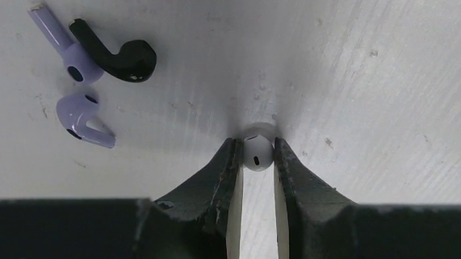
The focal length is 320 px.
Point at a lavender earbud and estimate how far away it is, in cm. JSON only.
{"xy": [76, 108], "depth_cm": 13.2}
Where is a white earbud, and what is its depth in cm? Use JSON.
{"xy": [257, 146], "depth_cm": 14.4}
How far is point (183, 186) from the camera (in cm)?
8.7
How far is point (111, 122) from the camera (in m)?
0.15
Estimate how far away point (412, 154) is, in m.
0.15
